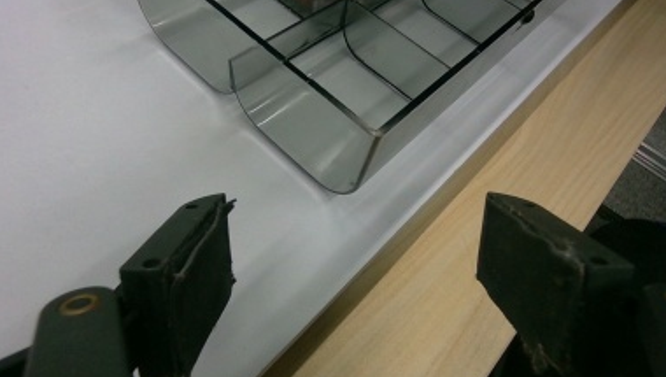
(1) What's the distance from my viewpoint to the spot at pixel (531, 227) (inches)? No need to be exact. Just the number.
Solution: 3
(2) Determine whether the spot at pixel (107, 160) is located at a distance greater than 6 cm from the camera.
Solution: yes
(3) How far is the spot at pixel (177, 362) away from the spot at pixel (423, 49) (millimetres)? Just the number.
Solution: 172
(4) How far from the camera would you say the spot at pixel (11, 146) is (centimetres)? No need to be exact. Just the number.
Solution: 13
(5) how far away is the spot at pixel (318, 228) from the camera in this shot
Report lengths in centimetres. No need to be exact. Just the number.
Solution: 13
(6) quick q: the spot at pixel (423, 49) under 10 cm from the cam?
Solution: no
